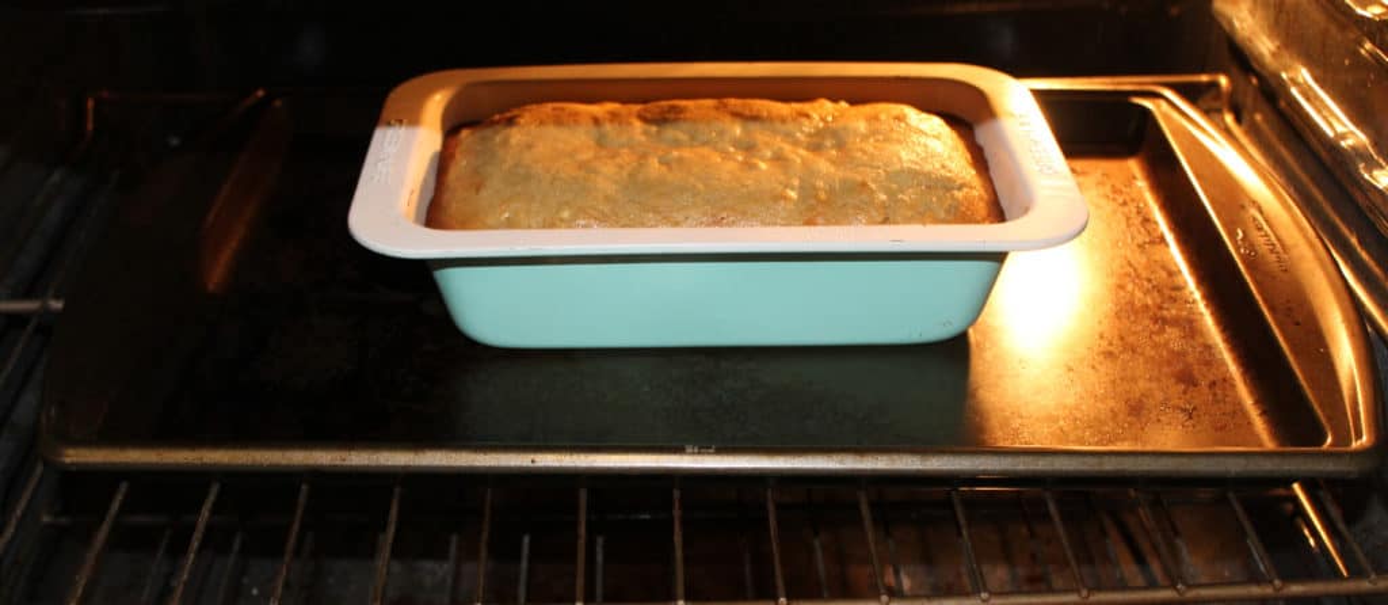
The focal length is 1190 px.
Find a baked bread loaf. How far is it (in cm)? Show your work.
Location: (710, 166)
Edges: (441, 170), (986, 166)
Size in pixels = √((986 - 441)² + (170 - 166)²) = 545 px
Physical size ≈ 21.5 cm
Depth = focal length × physical size / size in pixels = 1190 × 21.5 / 545 = 46.9 cm
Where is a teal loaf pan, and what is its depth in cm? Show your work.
Location: (715, 257)
Edges: (349, 224), (1087, 219)
Size in pixels = √((1087 - 349)² + (224 - 219)²) = 738 px
Physical size ≈ 28.2 cm
Depth = focal length × physical size / size in pixels = 1190 × 28.2 / 738 = 45.5 cm
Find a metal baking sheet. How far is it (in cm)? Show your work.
Location: (984, 400)
Edges: (61, 342), (1364, 331)
Size in pixels = √((1364 - 61)² + (342 - 331)²) = 1303 px
Physical size ≈ 51.4 cm
Depth = focal length × physical size / size in pixels = 1190 × 51.4 / 1303 = 46.9 cm
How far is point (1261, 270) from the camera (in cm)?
49.4
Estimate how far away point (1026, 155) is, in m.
0.463
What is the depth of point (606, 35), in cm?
58.3
